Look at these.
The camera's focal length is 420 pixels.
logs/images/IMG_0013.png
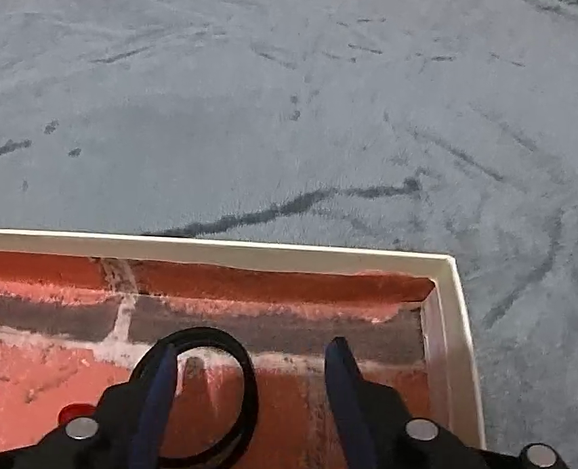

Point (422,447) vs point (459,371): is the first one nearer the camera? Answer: yes
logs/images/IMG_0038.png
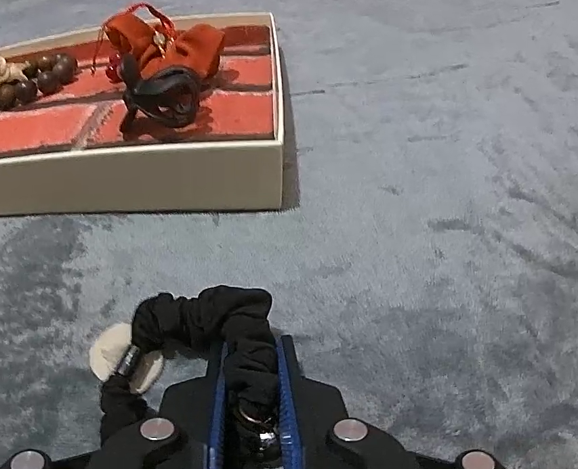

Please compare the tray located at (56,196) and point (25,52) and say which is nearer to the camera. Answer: the tray located at (56,196)
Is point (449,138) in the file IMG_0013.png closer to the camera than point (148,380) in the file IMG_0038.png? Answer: no
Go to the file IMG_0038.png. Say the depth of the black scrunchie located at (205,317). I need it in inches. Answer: 4.8 inches
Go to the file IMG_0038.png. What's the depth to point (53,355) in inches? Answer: 5.0 inches
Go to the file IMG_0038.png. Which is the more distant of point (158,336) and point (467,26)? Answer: point (467,26)
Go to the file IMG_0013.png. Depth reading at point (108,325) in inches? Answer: 5.8 inches
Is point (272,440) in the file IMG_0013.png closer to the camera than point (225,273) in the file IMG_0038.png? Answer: yes
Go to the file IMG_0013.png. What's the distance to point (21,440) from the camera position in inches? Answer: 4.6 inches
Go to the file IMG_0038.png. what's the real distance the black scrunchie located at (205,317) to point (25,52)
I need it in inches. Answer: 15.0 inches
